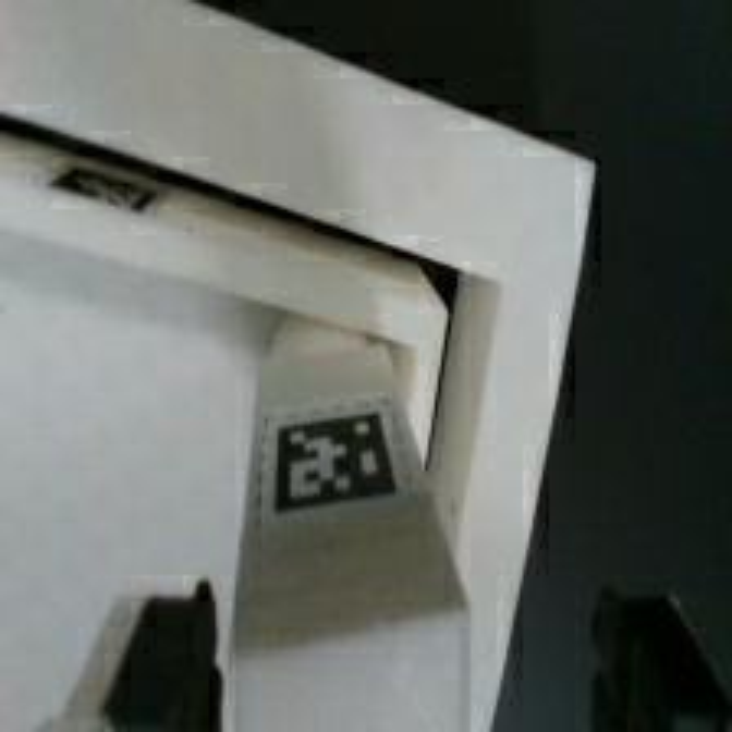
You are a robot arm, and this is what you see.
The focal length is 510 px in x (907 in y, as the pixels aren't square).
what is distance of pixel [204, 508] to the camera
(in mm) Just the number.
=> 155
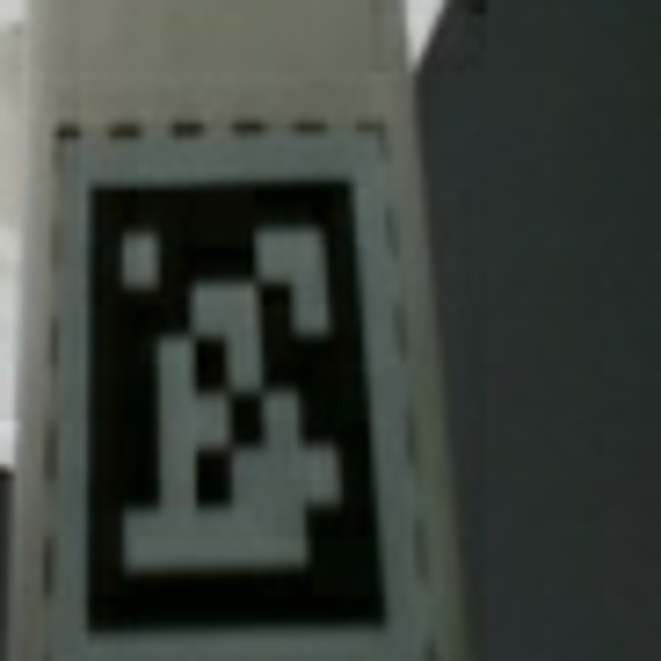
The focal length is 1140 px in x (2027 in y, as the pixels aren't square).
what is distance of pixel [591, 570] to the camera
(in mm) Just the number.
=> 275
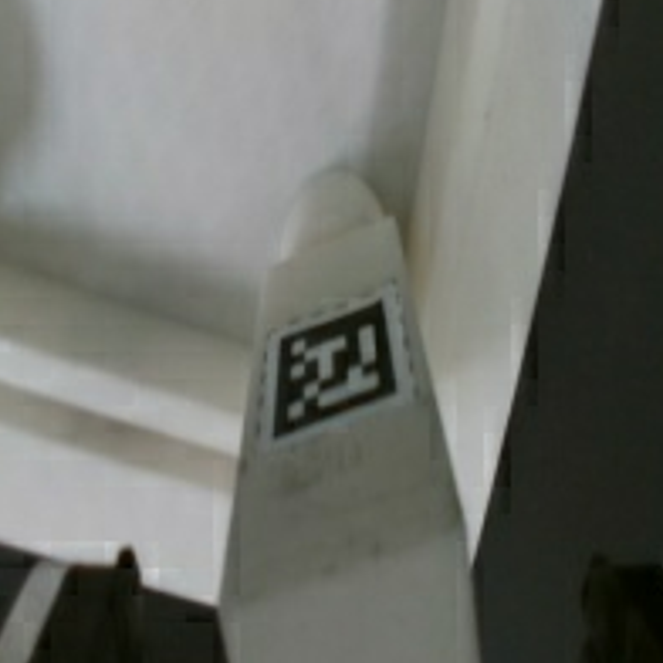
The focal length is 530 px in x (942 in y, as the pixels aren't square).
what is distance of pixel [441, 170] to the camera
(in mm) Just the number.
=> 130
